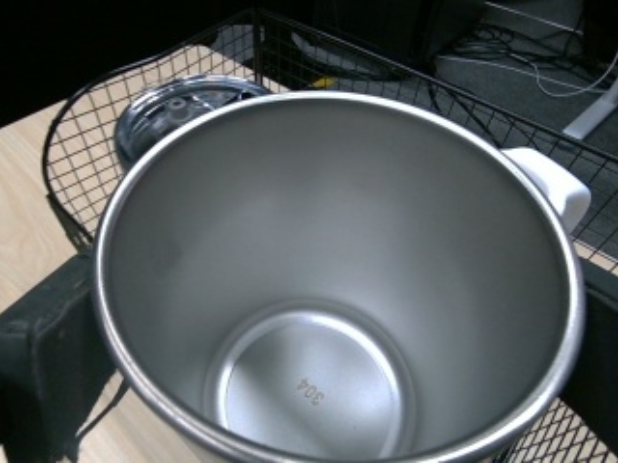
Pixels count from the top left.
For the log: distance between pixel (x=539, y=112) and pixel (x=56, y=43)?
[A] 10.8 ft [B] 44.8 ft [C] 5.3 ft [D] 22.0 ft
[C]
What is the distance between pixel (x=584, y=101) and pixel (x=406, y=54), measured point to point?
[A] 7.3 ft [B] 4.2 ft [C] 1.4 ft [D] 2.5 ft
[D]
How far off is pixel (x=584, y=101) from whoever took this picture?
[A] 9.6 ft [B] 5.6 ft
[B]
Who is nearer to the camera, pixel (x=56, y=43) or pixel (x=539, y=112)?
[A] pixel (x=56, y=43) [B] pixel (x=539, y=112)
[A]
